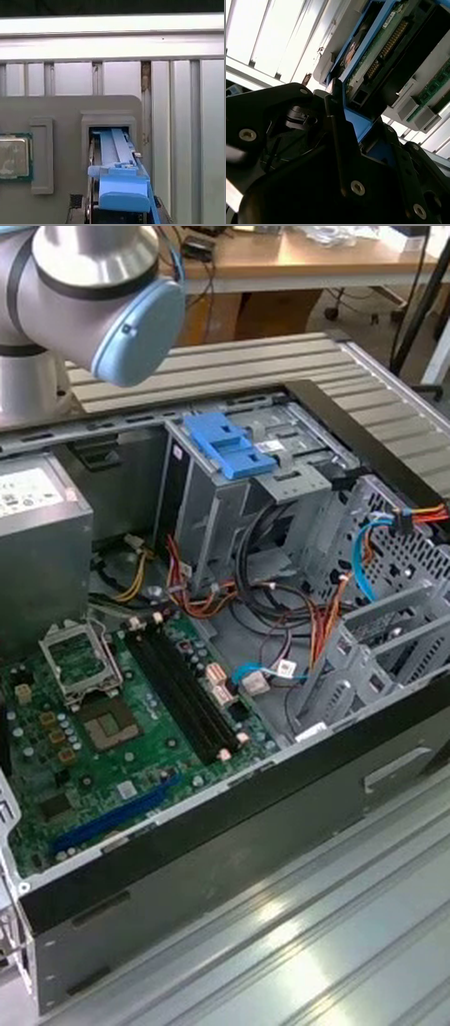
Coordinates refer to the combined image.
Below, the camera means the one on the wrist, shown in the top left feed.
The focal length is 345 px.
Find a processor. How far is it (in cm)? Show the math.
Location: (8, 155)
Edges: (8, 133), (9, 179)
Span in pixels = √((9 − 8)² + (179 − 133)²) = 46 px
Real span ≈ 3.6 cm
Distance from the camera = focal length × real span ÷ span in pixels = 345 × 3.6 ÷ 46 = 27.0 cm
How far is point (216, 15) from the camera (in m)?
0.279
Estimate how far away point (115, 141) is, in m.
0.203
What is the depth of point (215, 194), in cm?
28.4
